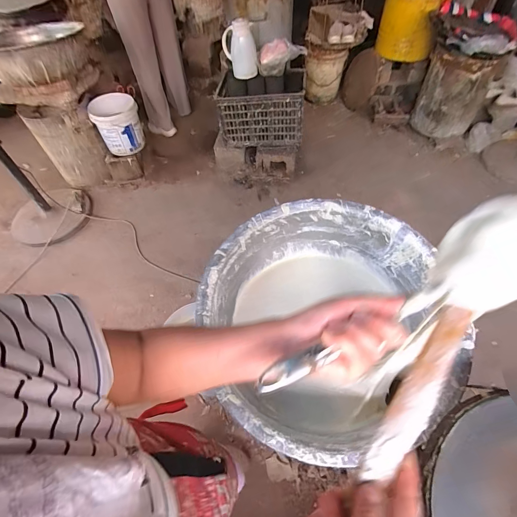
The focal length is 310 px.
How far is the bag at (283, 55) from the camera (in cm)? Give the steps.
Opposite edges: (262, 75), (298, 45)
True span ≈ 22.7 cm
Span in the image = sqrt((298 - 262)^2 + (75 - 45)^2) = 47 px
Distance = focal length * true span / span in the image = 310 * 22.7 / 47 = 149.7 cm
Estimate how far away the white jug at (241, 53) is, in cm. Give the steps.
Opposite edges: (232, 20), (249, 79)
True span ≈ 29.0 cm
Span in the image = sqrt((249 - 232)^2 + (79 - 20)^2) = 61 px
Distance = focal length * true span / span in the image = 310 * 29.0 / 61 = 147.4 cm
